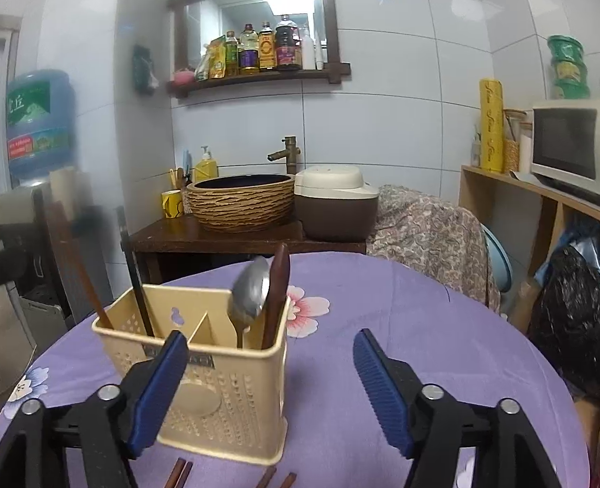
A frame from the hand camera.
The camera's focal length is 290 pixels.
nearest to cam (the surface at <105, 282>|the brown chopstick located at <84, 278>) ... brown chopstick located at <84, 278>
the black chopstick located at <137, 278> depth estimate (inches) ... 8.8
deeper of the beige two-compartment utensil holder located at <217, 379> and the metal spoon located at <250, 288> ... metal spoon
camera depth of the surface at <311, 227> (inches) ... 31.1
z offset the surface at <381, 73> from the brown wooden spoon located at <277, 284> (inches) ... 32.2
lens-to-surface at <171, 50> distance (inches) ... 40.3
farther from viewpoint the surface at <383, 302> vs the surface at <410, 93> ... surface at <410, 93>
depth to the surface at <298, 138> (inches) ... 45.1
